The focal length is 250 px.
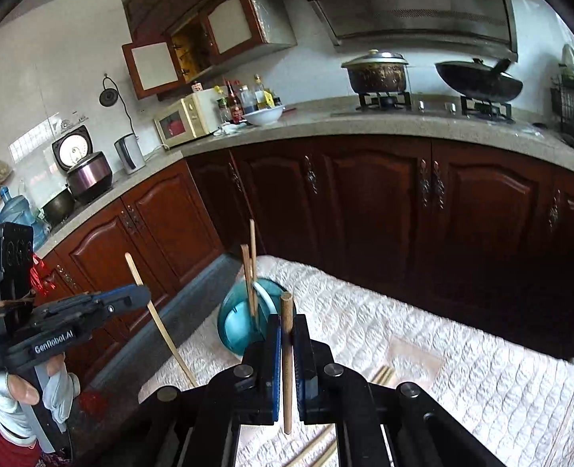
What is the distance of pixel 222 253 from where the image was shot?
5.229ft

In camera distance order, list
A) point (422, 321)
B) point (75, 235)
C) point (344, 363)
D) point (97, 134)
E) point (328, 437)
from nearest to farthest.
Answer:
point (328, 437) → point (422, 321) → point (344, 363) → point (75, 235) → point (97, 134)

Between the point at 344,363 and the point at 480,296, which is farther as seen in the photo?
the point at 480,296

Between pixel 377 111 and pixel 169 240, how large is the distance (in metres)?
1.185

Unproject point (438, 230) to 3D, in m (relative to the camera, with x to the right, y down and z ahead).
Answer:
(0.490, -0.022, 0.689)

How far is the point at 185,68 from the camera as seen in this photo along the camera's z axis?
125.7cm

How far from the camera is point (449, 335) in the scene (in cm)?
29.4

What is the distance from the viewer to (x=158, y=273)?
1223 millimetres

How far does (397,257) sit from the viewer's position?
85.1 centimetres

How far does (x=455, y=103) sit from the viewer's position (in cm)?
80.2

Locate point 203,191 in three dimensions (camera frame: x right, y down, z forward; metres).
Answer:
(-0.471, -0.247, 1.334)

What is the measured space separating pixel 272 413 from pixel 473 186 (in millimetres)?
744

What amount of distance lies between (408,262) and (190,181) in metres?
1.175

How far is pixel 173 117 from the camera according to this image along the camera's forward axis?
1.359 metres

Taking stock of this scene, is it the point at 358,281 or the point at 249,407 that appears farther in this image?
the point at 358,281

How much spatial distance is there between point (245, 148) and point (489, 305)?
45.66 inches

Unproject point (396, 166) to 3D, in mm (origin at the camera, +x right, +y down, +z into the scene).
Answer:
(328, -207, 671)

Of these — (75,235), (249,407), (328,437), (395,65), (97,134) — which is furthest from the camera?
(97,134)

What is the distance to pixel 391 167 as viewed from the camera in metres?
0.683

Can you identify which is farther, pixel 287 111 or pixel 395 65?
pixel 287 111

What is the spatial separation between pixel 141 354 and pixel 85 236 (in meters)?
0.725

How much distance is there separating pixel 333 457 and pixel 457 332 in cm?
26.3

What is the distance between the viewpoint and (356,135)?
688 mm
